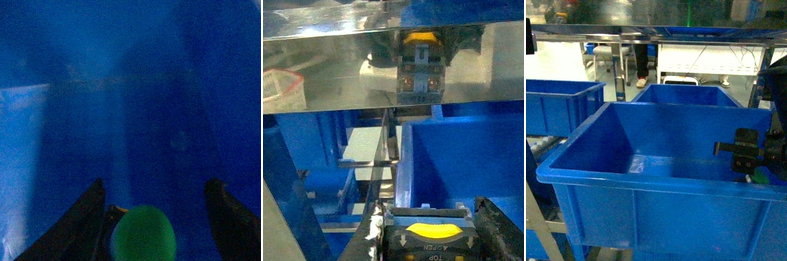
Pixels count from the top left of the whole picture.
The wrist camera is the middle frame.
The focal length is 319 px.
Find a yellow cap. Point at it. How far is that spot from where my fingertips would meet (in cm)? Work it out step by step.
Where the fingertips would meet: at (430, 209), depth ≈ 10.0 cm
Yellow cap: at (431, 233), depth ≈ 8.8 cm
Ahead = object depth − fingertip depth = 8.8 − 10.0 = -1.2 cm
Right of the fingertips ≈ -0.1 cm
Down from the fingertips ≈ 0.4 cm
Distance = √(ahead² + right² + down²) = √((-1.2)² + (-0.1)² + 0.4²) = 1.3 cm
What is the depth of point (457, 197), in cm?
60.1
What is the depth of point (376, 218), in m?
0.081
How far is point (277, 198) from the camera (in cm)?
20.4
